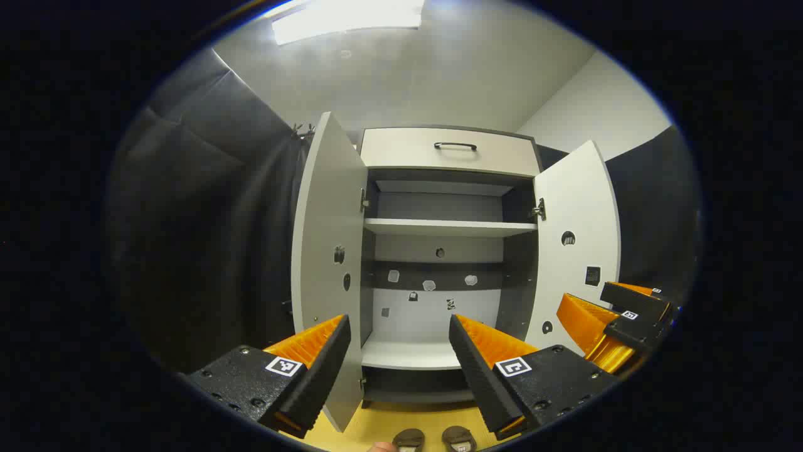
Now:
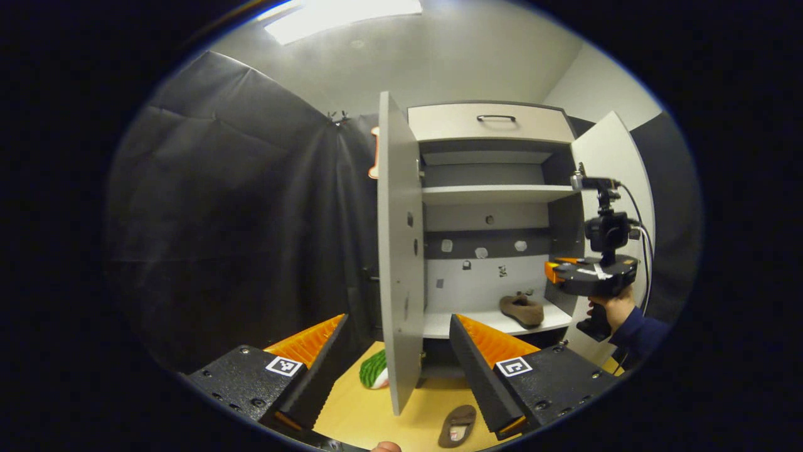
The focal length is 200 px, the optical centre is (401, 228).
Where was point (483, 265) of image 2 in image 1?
[430, 297]
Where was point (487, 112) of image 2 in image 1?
[447, 139]
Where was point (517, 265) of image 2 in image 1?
[466, 298]
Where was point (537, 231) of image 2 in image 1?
[490, 266]
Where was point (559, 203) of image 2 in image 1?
[515, 239]
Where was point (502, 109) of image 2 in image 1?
[464, 136]
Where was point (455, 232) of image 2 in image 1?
[403, 263]
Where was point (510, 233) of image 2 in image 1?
[461, 267]
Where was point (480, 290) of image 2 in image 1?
[426, 321]
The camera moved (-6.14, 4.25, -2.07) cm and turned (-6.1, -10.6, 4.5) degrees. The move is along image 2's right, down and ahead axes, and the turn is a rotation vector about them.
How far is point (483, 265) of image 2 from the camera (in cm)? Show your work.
In image 1: (430, 297)
Lens distortion: too large to triangulate
Depth ~ 71.2 cm
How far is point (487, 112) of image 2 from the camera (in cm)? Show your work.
In image 1: (447, 139)
Lens distortion: too large to triangulate
Depth ~ 45.3 cm
